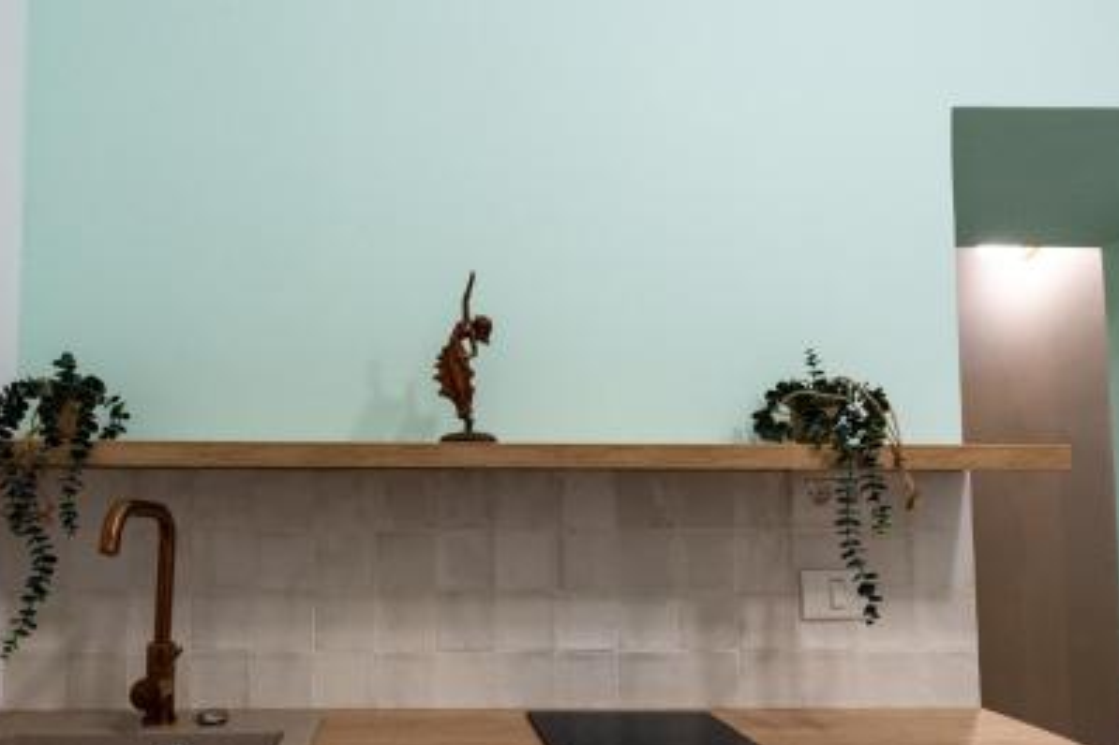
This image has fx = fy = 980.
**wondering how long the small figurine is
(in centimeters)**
In the real world, the longest dimension of the small figurine is about 26 centimeters.

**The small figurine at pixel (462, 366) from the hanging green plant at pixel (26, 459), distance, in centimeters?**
Straight-line distance, the small figurine at pixel (462, 366) to the hanging green plant at pixel (26, 459): 65 centimeters.

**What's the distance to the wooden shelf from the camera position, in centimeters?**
The z-distance from the camera to the wooden shelf is 140 centimeters.

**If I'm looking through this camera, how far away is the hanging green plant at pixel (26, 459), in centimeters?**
The camera is separated from the hanging green plant at pixel (26, 459) by 140 centimeters.

